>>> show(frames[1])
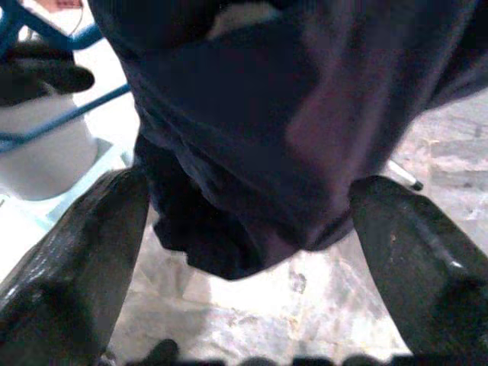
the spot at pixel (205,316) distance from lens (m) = 0.822
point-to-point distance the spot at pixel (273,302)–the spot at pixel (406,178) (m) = 0.558
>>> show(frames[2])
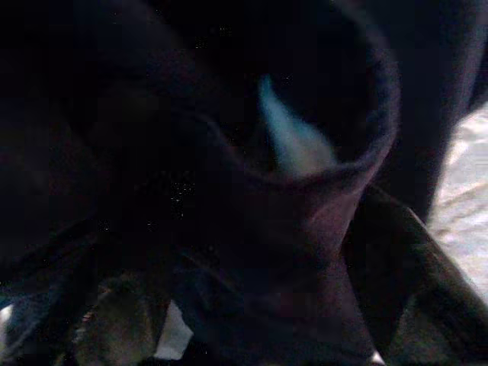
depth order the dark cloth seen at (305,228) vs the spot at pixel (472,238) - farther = spot at pixel (472,238)
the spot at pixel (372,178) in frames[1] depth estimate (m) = 0.091
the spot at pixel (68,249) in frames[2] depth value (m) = 0.070
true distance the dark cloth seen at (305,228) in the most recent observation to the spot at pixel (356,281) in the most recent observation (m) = 0.021
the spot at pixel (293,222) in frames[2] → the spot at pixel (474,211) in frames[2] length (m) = 1.072
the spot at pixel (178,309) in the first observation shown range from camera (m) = 0.841
